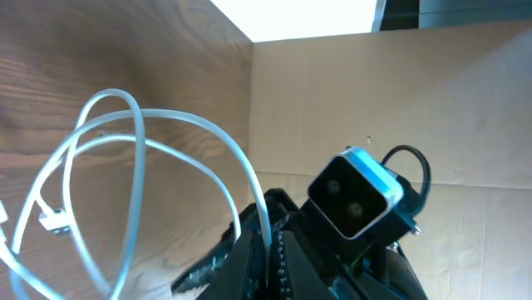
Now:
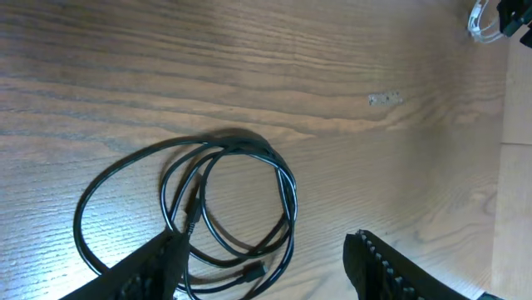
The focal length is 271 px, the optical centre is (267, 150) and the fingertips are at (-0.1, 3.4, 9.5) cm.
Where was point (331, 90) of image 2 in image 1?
[36, 122]
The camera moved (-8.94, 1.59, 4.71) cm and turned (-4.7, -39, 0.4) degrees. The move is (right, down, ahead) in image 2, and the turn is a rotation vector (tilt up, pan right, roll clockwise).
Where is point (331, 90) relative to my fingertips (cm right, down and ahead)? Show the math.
In image 1: (36, 122)
Lens distortion: small
With the camera's turn undone = (36, 122) rotated by (4.7, 39, -0.4) degrees = (259, 109)
Disparity in x = 259 − 331 = -72 px
Pixels from centre = 259 − 267 = -8 px
Depth = (focal length × move right − pixels from centre × move ahead) ÷ disparity = (271 × (-8.94) − (-8) × 4.71) ÷ (-72) = (-2422.74 − (-37.68)) ÷ (-72) = -2385.06 ÷ (-72) = 33.1 cm
Right of the camera = (x − centre x) × depth ÷ focal length = (331 − 267) × 33.1 ÷ 271 = 7.8 cm
Down from the camera = (y − centre y) × depth ÷ focal length = (90 − 150) × 33.1 ÷ 271 = -7.3 cm
Offset = (right, down, depth) − fingertips = (7.8, -7.3, 33.1) − (-0.1, 3.4, 9.5) = (7.9, -10.7, 23.6) cm
Would closing now pinch that exact spot? no
